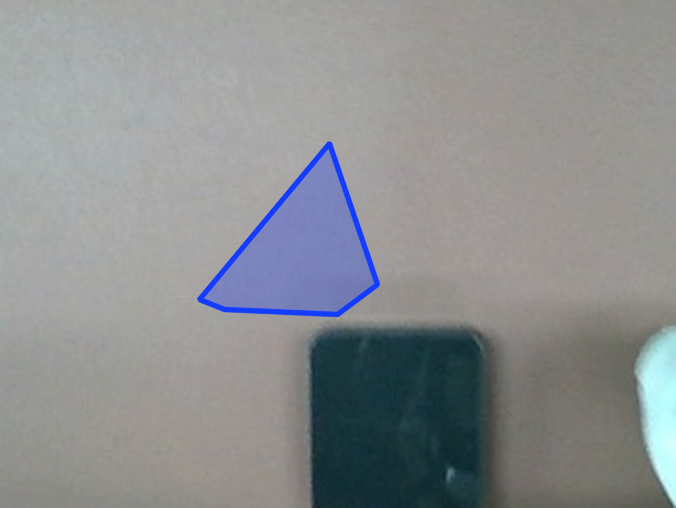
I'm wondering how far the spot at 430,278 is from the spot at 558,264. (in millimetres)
53 mm
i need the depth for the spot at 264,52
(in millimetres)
381 mm
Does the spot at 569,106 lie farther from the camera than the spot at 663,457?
Yes
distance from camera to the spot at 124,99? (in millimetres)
391 mm
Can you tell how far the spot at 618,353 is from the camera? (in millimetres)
363 mm
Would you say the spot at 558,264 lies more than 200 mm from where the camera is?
Yes
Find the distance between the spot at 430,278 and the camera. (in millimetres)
375 mm
